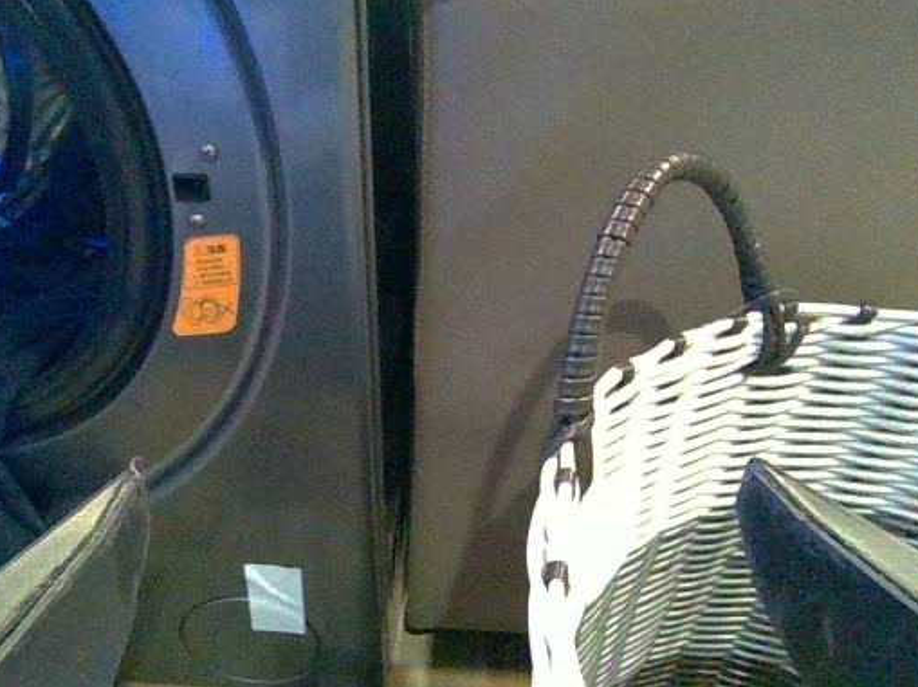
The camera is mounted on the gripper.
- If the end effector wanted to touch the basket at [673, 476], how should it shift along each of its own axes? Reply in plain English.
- Move the gripper 137 mm to the right, 165 mm down and 183 mm forward.
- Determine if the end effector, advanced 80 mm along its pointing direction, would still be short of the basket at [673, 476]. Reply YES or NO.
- YES
